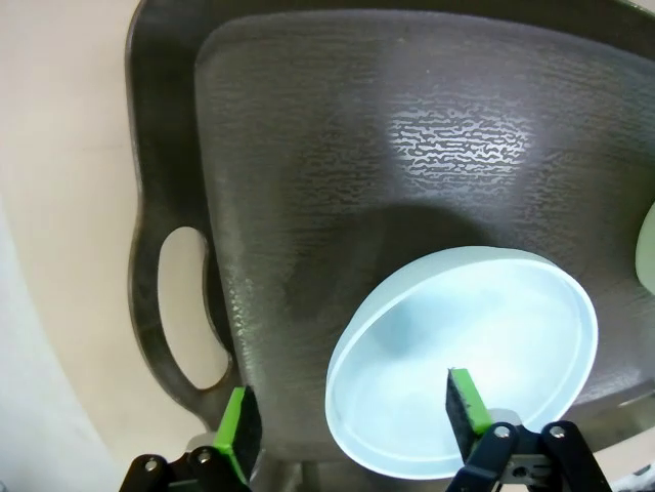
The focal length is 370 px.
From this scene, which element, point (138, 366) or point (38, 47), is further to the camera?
point (138, 366)

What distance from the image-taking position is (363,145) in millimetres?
145

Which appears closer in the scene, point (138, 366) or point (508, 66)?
point (508, 66)

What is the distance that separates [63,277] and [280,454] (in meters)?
0.167

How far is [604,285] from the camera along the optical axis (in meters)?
0.183

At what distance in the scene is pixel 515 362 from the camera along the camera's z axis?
0.161 metres

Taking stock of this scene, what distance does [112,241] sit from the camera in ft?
0.494

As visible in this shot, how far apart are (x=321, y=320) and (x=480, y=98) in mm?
124

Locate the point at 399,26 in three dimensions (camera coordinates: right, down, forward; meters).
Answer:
(0.031, -0.089, 0.124)

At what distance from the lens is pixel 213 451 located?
0.298 ft

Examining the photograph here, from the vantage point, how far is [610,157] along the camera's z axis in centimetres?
14.9

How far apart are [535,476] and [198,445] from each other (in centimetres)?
9.6

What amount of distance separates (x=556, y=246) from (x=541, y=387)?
7.4cm

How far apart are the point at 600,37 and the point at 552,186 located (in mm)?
85

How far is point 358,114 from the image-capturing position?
0.140m

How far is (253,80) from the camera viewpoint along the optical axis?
131 millimetres

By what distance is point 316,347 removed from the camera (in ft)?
0.596

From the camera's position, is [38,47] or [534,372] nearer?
[38,47]

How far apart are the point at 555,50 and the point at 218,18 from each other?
5.71 inches

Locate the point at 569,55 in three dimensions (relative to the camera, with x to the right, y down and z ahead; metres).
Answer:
(0.115, -0.091, 0.127)

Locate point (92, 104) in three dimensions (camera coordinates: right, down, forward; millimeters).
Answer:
(-95, -62, 125)
